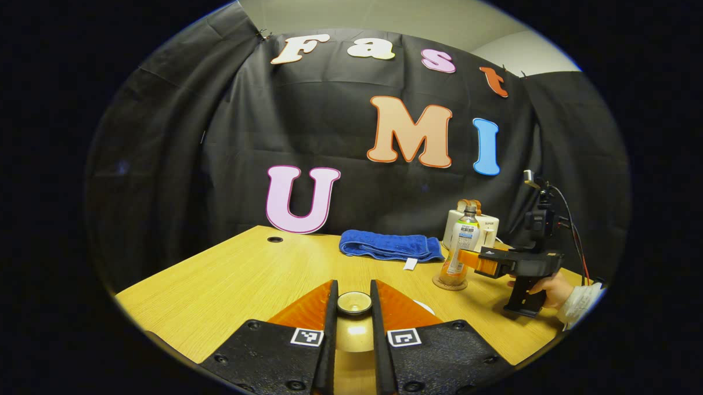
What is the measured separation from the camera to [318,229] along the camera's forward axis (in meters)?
0.73

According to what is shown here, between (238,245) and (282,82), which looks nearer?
(238,245)

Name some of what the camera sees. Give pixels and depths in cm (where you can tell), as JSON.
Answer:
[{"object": "coaster", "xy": [449, 283], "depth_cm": 32.3}, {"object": "teacup lid", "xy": [354, 301]}]

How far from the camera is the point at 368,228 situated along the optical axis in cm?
73.3

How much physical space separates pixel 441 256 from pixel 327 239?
39.9cm

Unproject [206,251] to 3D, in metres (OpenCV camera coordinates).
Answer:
(-0.394, 0.161, 0.369)

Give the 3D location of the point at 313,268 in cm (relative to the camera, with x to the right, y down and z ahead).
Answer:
(-9.3, 19.4, 40.9)

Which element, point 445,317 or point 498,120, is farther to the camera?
point 498,120

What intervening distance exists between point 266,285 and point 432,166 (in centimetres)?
70.0

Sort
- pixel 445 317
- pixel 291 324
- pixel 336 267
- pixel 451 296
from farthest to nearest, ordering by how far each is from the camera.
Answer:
1. pixel 336 267
2. pixel 451 296
3. pixel 445 317
4. pixel 291 324

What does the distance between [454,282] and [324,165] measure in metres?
0.63

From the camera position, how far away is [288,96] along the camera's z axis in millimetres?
689

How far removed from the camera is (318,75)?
67.0 centimetres

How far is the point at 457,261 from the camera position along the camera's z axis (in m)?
0.32

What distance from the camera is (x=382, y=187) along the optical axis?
2.318ft

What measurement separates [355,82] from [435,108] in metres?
0.37

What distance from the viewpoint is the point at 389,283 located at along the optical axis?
361mm

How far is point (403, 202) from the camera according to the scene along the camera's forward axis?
708mm
